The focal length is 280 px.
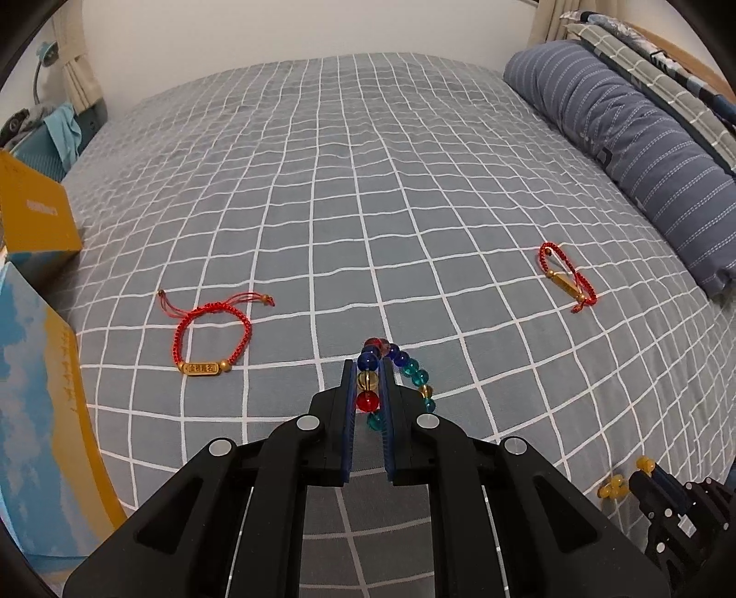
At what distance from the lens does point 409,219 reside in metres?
0.268

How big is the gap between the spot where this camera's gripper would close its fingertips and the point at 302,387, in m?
0.056

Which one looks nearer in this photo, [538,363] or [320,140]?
[538,363]

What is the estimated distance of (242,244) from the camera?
0.796 feet

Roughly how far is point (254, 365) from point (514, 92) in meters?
0.988

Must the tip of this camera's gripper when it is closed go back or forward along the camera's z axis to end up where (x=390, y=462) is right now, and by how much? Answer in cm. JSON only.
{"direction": "back", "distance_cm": 6.3}

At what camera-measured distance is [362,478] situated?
5.33 inches

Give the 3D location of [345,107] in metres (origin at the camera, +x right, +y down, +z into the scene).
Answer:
(-0.043, -0.401, 0.482)

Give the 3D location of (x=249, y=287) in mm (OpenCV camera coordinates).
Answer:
(-94, -12, 213)

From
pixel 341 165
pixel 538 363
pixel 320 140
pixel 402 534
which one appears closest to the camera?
pixel 402 534

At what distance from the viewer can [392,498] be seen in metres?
0.129

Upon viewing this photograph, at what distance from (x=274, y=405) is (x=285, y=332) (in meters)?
0.052

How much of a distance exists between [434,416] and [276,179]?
0.330 m

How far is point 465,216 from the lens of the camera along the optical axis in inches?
10.82

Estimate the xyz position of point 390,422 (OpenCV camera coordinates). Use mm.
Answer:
(7, 36, 80)

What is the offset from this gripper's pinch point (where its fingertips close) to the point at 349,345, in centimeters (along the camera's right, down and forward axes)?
(-1.1, -0.6, 5.4)

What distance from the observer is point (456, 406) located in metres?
0.160

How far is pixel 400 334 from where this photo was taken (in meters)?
0.190

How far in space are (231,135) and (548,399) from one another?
0.597 meters

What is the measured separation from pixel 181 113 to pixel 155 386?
75.2cm

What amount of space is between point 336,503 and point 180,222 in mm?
317

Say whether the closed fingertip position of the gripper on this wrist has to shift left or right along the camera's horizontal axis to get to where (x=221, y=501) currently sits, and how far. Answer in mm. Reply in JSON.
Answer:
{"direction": "left", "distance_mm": 34}

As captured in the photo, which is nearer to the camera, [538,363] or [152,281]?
[538,363]

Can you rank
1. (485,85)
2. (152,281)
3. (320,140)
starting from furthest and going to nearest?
(485,85)
(320,140)
(152,281)

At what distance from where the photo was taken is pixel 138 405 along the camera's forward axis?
147mm

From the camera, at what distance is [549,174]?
369 mm
